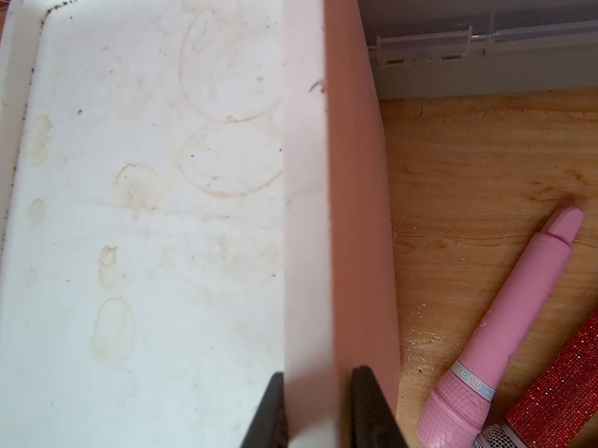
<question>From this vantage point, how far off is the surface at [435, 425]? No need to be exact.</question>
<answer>~29 cm</answer>
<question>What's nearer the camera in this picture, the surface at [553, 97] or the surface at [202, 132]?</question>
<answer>The surface at [202, 132]</answer>
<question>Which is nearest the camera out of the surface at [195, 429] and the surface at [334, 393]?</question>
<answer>The surface at [334, 393]</answer>
